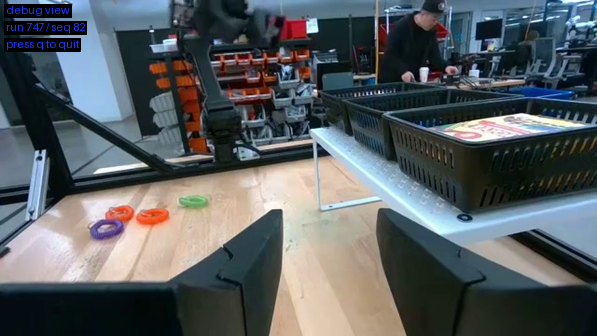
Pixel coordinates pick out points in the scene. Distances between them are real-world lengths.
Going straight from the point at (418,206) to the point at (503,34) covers 547.2 cm.
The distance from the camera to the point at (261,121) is 233.7 cm.
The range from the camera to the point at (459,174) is 19.5 cm.
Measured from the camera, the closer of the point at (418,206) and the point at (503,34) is the point at (418,206).
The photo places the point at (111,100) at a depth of 445.5 cm.
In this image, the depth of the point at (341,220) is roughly 47.9 cm.
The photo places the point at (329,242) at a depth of 42.8 cm.
